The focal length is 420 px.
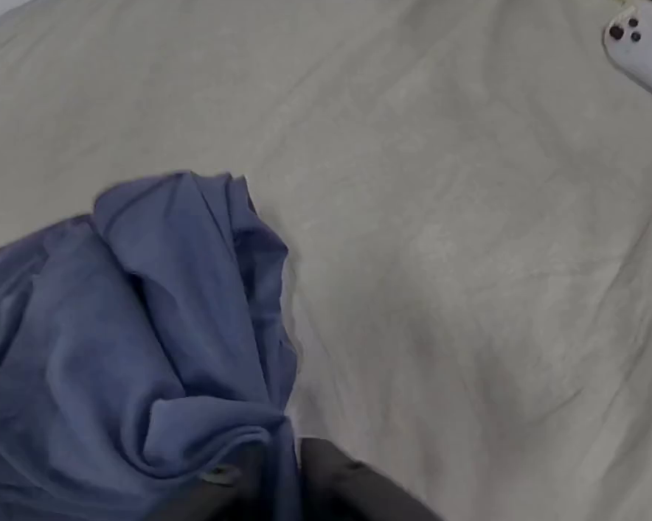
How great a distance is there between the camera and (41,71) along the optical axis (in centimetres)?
37.6

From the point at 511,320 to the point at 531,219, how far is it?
6.1 cm

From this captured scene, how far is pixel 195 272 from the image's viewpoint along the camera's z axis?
14.7cm

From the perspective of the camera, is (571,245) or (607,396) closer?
(607,396)

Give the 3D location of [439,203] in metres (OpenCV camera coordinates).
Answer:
(0.060, -0.030, 0.214)

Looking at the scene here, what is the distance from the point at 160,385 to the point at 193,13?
421 mm

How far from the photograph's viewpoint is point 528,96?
26.0cm

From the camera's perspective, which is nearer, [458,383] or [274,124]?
[458,383]

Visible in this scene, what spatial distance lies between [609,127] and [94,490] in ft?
1.161

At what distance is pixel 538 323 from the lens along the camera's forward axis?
173 millimetres

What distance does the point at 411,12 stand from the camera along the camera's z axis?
0.331m

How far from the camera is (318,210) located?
0.716 feet

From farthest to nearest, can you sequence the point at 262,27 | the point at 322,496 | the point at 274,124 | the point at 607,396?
the point at 262,27 > the point at 274,124 > the point at 607,396 > the point at 322,496

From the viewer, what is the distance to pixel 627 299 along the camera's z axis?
0.173 m

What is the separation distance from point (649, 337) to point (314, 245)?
0.566 feet

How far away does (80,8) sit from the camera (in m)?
0.509

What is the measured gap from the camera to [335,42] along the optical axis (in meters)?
0.312

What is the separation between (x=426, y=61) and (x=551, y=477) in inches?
10.84

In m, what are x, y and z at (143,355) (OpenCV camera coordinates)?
(-0.063, 0.033, 0.134)

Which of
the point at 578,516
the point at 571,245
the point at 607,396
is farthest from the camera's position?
the point at 571,245

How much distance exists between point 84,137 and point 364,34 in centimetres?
24.1

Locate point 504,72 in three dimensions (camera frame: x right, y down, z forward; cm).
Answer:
(13.5, -13.8, 27.5)

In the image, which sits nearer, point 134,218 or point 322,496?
point 322,496
